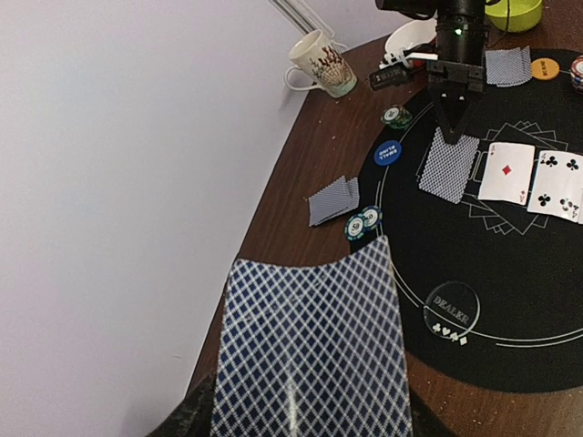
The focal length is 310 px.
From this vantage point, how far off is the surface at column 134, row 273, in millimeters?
The surface at column 134, row 273 sits about 502 mm away.
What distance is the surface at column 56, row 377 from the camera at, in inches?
Roughly 15.4 in.
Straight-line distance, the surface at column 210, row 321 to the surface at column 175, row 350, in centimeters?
Estimated: 9.8 cm.
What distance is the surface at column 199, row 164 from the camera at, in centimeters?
It's about 58.0 cm away.
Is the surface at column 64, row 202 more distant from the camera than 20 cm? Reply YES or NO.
YES
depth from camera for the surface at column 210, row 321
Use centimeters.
I'd estimate 60.1 cm.
